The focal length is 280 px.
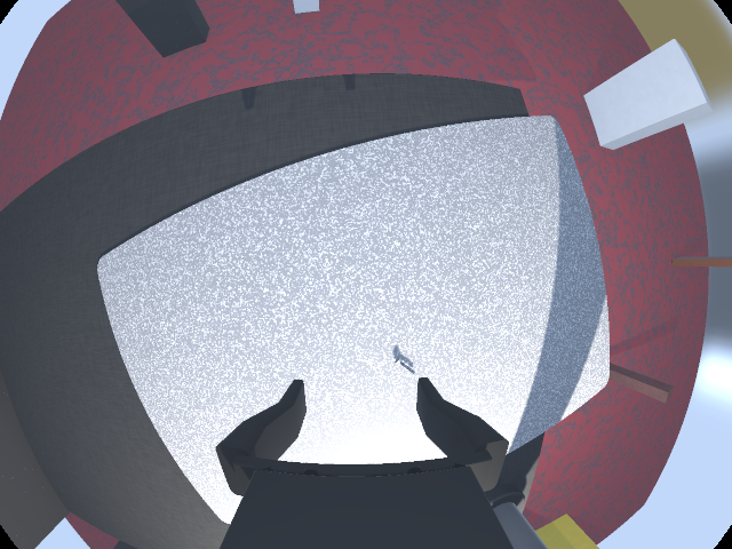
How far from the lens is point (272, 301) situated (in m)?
0.238

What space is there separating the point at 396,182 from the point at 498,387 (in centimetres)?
23.8

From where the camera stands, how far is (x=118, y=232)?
8.70 inches

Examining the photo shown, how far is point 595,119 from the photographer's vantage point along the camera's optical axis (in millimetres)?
1212

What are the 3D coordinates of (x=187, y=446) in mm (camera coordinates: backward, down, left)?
(-233, 204, 212)

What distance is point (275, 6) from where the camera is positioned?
1.048 metres

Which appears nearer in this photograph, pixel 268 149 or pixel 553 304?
pixel 268 149

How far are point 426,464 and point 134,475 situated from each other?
46.2 centimetres

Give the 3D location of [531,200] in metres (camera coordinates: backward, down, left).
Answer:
(-0.256, -0.080, -0.180)

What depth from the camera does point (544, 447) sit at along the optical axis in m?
1.288

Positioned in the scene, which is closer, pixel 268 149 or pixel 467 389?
pixel 268 149

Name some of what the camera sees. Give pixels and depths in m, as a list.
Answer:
- bolt [399,361]: 0.242 m

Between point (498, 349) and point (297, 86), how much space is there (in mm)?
344

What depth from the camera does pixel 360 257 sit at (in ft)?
0.797

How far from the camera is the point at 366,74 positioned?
239 millimetres

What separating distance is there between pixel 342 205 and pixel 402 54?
4.693 ft

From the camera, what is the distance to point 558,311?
26.4 cm
